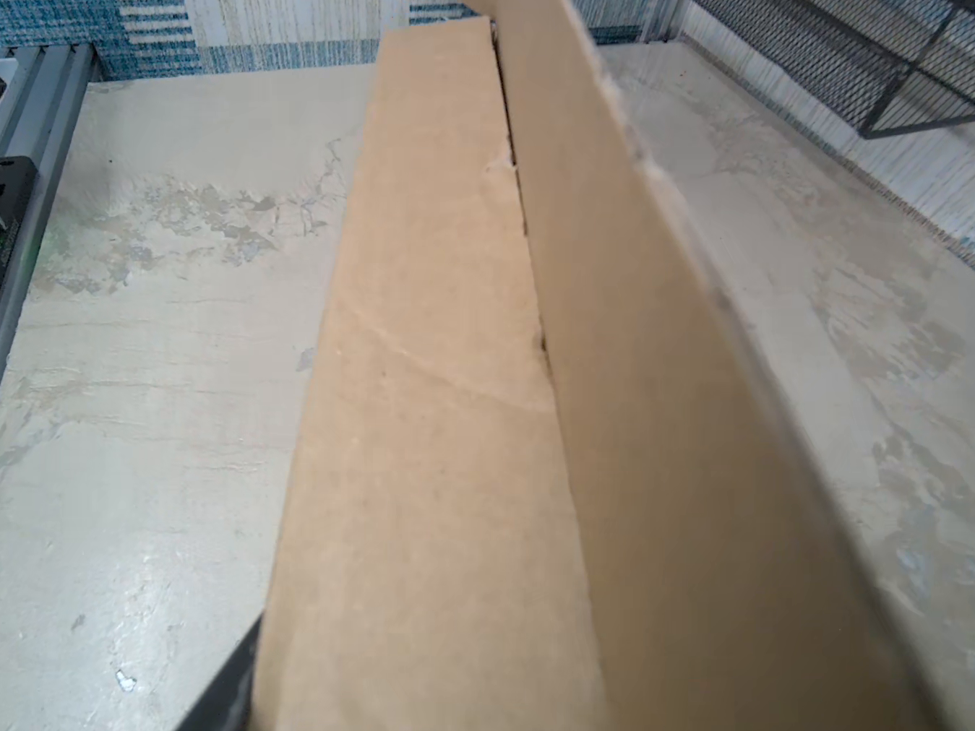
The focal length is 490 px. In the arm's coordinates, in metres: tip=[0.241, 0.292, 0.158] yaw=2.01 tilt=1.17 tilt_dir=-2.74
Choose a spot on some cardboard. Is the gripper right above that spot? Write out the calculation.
Cardboard: at (595, 697)
Where the gripper would land: (420, 622)
Gap right in the picture ~ 0.021 m
Gap up in the picture ~ -0.015 m
Picture right, in the arm's axes = (cos(yaw), sin(yaw)) = (cos(2.01), sin(2.01)) = (-0.425, 0.905)
Picture up, in the arm's axes = (-sin(yaw), cos(yaw)) = (-0.905, -0.425)
Move = gap right * picture right + gap up * picture up = 0.021 * (-0.425, 0.905) + (-0.015) * (-0.905, -0.425) = (0.005, 0.025) m
Goal = tip + move = (0.241, 0.292) + (0.005, 0.025) = (0.246, 0.317) m
Length of the move = sqrt(0.005**2 + 0.025**2) = 0.025 m
Lined up (within 0.02 m)? 0.025 >= 0.02, so no
